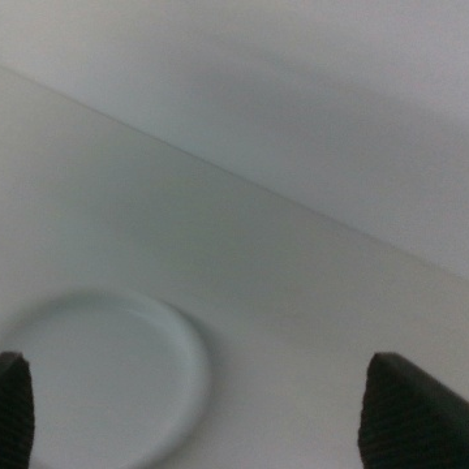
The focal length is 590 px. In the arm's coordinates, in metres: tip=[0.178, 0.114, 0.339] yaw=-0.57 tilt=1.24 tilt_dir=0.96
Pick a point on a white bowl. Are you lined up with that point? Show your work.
White bowl: pixel (107, 379)
Where the gripper would land if lowered vertically: below the image
Error right in the image ≈ -0.024 m
Error up in the image ≈ 0.239 m
Image right, in the arm's axes = (cos(yaw), sin(yaw)) = (cos(-0.57), sin(-0.57)) = (0.842, -0.540)
Image up, in the arm's axes = (-sin(yaw), cos(yaw)) = (0.540, 0.842)
Move = error right × image right + error up × image up = -0.024 × (0.842, -0.540) + 0.239 × (0.540, 0.842) = (0.109, 0.214) m
Goal = tip + move = (0.178, 0.114) + (0.109, 0.214) = (0.287, 0.328) m
Distance to move = √(0.109² + 0.214²) = 0.240 m
Lined up (within 0.02 m)? 0.240 ≥ 0.02, so no
